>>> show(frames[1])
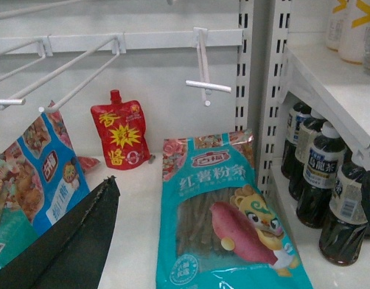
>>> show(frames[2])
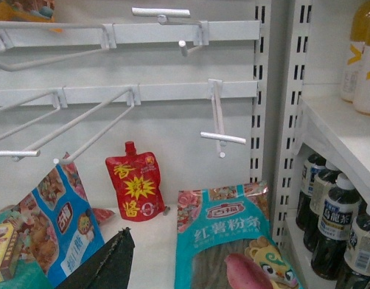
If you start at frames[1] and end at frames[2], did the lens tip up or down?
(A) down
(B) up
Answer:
(B)
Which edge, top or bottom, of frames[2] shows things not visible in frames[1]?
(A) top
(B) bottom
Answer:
(A)
